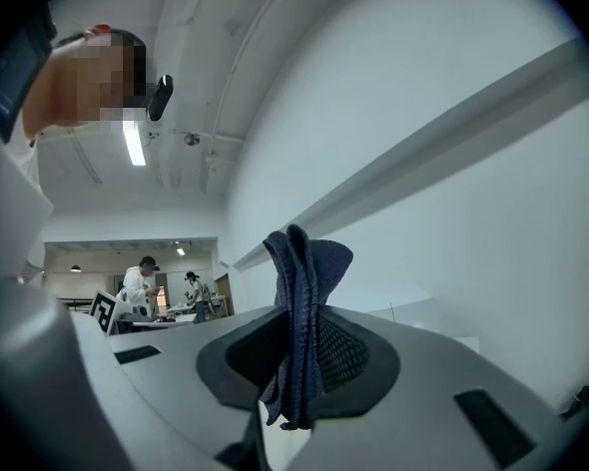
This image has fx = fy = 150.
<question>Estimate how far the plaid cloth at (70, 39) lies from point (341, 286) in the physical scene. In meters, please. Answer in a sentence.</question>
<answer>I'd need a view that shows the plaid cloth, and this one doesn't.</answer>
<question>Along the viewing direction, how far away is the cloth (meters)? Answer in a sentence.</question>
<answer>Judging by eye, the cloth is 0.10 m from the camera.</answer>
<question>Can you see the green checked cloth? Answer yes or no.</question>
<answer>no</answer>
